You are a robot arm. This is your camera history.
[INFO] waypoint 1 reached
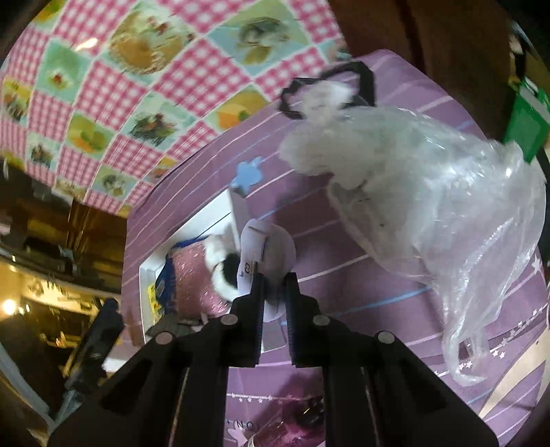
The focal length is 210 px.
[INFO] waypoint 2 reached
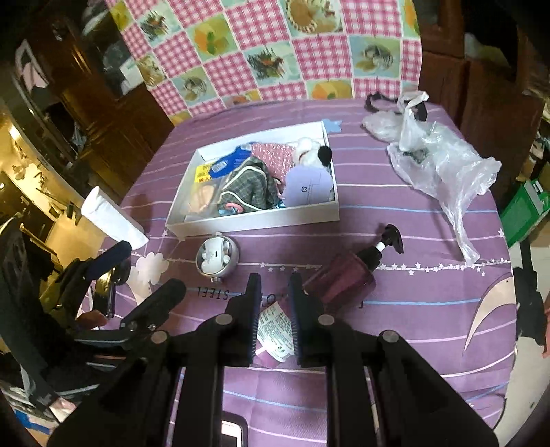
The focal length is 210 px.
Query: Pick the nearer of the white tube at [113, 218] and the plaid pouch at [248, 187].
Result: The plaid pouch.
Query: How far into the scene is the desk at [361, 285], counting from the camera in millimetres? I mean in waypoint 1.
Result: 173 mm.
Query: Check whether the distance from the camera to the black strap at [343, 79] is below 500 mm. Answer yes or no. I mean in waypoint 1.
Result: Yes.
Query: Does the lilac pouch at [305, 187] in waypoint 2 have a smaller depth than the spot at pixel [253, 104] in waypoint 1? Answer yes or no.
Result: Yes.
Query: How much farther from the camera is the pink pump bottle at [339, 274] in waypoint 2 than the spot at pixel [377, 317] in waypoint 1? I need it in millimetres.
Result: 27 mm.
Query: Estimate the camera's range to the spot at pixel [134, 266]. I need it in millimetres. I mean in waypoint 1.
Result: 480 mm.
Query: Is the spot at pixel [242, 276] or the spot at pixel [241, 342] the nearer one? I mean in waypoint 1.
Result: The spot at pixel [241, 342].
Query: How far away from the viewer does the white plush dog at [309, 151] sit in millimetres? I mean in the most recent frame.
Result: 291 mm.
